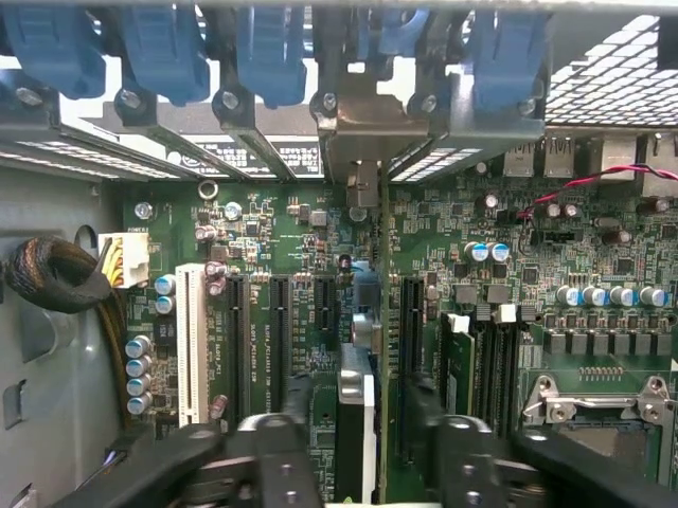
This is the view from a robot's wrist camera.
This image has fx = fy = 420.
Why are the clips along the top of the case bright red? They're actually blue.
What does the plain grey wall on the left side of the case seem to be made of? Sheet metal
What's the distance from my viewpoint to the CPU socket @ (603, 409)? 20.3 cm
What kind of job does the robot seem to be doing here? Working on the inside of a computer, perhaps assembling or servicing it
